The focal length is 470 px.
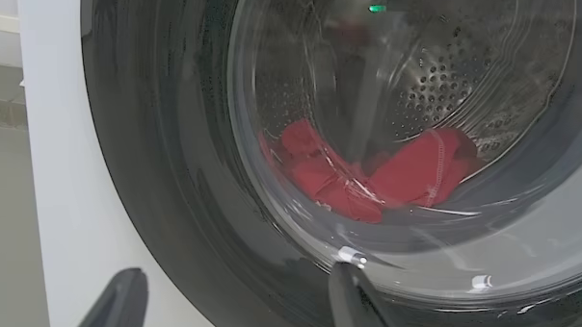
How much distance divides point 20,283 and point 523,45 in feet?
2.176

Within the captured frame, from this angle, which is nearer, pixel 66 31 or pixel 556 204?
pixel 66 31

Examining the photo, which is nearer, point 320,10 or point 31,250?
point 320,10

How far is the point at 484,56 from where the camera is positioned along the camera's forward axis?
1.270 ft

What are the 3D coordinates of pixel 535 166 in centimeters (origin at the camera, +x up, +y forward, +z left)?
(-0.3, 40.1, -19.8)

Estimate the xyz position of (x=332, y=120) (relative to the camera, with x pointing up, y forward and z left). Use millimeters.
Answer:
(35, 399, -34)

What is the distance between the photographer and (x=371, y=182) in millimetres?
432

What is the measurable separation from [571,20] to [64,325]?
0.501 meters

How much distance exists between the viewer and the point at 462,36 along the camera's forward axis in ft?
1.241

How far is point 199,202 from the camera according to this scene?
343mm

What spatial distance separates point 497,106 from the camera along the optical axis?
40.8 cm

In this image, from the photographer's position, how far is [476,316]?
0.381 meters

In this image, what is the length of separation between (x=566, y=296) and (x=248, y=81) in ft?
0.966

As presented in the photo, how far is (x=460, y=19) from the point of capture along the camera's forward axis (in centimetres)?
37.0

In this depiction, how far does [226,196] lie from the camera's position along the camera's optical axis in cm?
34.9

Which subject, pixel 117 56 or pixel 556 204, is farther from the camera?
pixel 556 204

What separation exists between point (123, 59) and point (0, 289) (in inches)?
19.59

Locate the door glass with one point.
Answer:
(379, 173)
